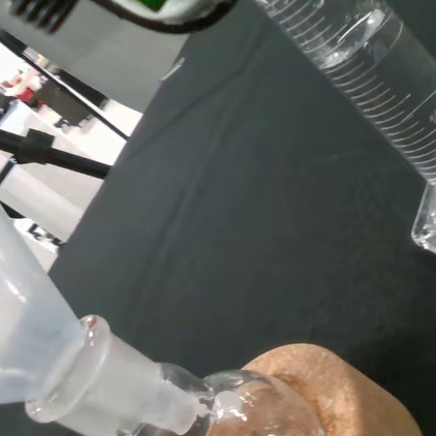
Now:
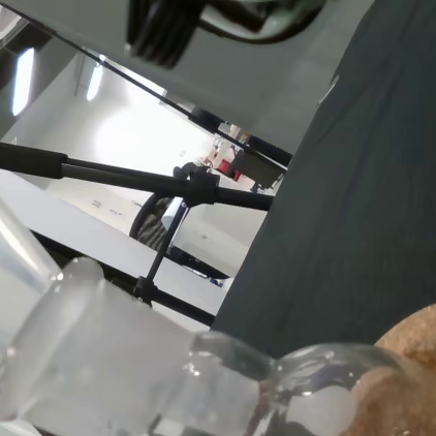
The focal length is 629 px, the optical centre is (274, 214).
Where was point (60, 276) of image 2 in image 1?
[90, 333]
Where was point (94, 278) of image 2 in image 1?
[108, 334]
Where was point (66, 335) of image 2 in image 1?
[97, 372]
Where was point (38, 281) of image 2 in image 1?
[77, 335]
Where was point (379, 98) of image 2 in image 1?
[230, 110]
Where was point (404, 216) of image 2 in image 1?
[253, 238]
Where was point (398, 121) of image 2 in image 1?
[248, 143]
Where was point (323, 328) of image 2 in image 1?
[175, 318]
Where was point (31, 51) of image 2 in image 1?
out of view
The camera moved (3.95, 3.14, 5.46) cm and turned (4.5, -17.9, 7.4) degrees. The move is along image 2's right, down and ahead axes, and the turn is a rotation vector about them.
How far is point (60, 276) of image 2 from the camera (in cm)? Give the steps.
Match in image 1: (90, 333)
Lens distortion: small
Without the rotation = (90, 333) rotated by (-4.5, 17.9, -7.4) degrees = (309, 390)
Shift in x = 309 - 60 = 249 px
Pixels from centre = 309 - 274 = 35 px
Depth = (focal length * move right - pixels from centre * move ahead) / shift = (629 * 3.95 - 35 * 5.46) / 249 = (2484.55 - 191.1) / 249 = 2293.45 / 249 = 9.2 cm
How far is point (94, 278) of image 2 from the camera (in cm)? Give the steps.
Match in image 1: (108, 334)
Lens distortion: small
Without the rotation = (108, 334) rotated by (-4.5, 17.9, -7.4) degrees = (326, 390)
Shift in x = 326 - 94 = 232 px
Pixels from centre = 326 - 274 = 52 px
Depth = (focal length * move right - pixels from centre * move ahead) / shift = (629 * 3.95 - 52 * 5.46) / 232 = (2484.55 - 283.92) / 232 = 2200.63 / 232 = 9.5 cm
